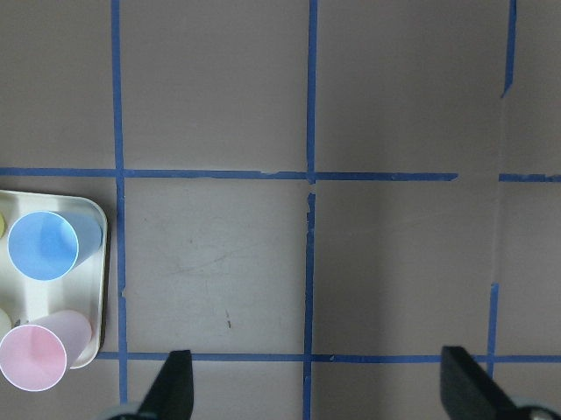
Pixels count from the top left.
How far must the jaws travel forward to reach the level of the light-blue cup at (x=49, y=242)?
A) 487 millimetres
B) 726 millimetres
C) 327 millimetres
C) 327 millimetres
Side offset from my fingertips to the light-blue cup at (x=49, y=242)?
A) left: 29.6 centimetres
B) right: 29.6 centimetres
A) left: 29.6 centimetres
